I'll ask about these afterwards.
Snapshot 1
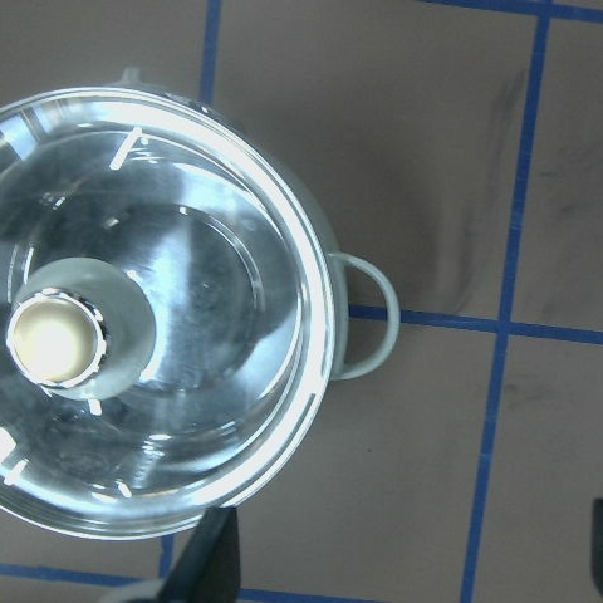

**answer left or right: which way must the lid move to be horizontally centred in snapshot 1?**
right

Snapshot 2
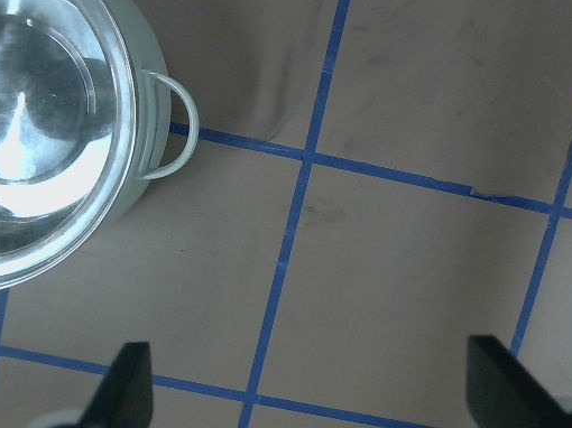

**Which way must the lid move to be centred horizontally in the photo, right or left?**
right

